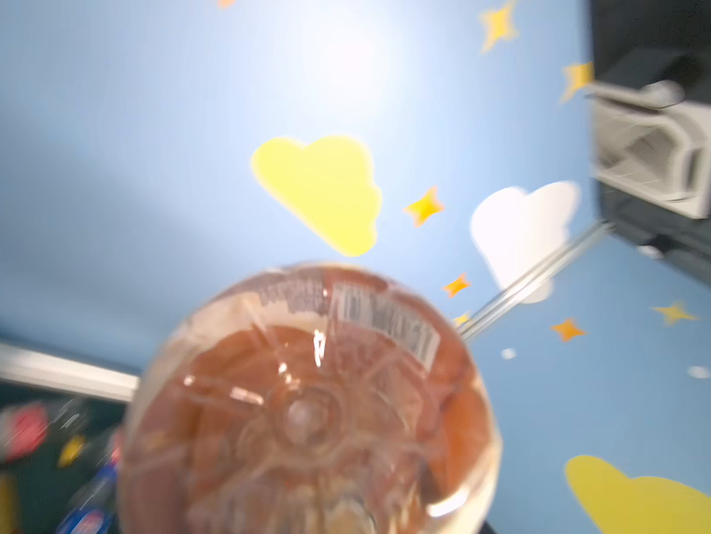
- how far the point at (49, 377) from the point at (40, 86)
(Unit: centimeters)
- 37.7 centimeters
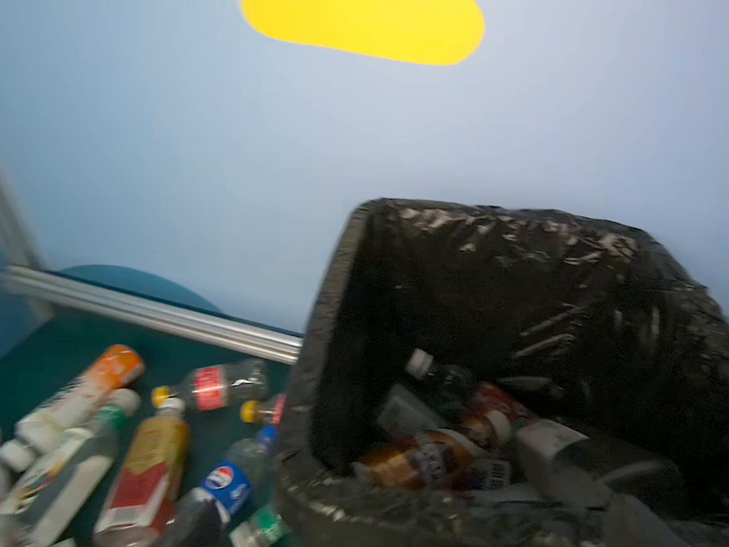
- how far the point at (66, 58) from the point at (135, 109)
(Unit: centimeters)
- 9.4 centimeters
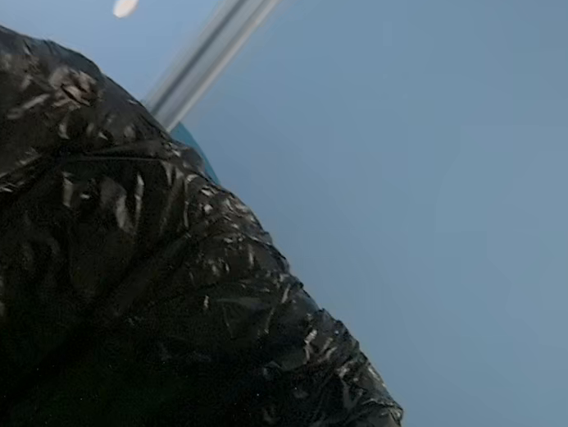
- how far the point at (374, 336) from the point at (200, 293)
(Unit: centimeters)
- 29.9 centimeters
